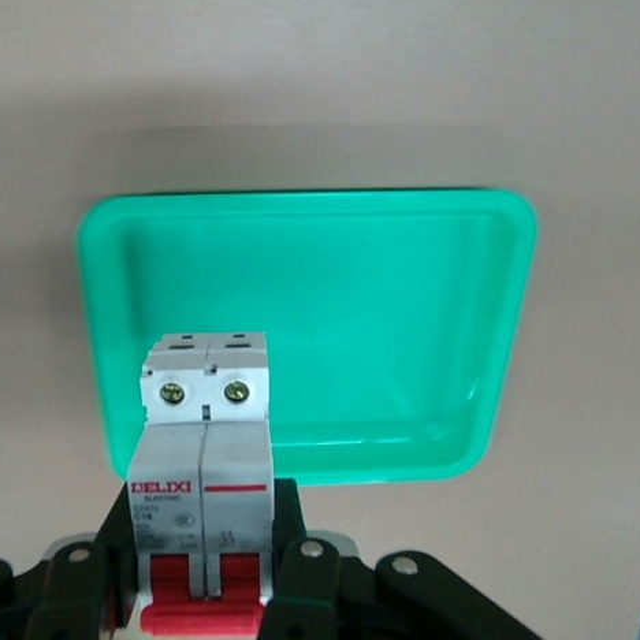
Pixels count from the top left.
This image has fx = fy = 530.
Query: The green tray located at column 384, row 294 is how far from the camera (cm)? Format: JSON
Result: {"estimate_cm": 42.6}
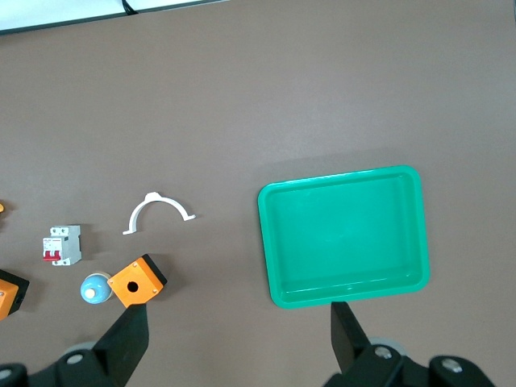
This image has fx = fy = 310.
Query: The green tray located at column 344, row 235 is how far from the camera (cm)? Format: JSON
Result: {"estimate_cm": 65.7}
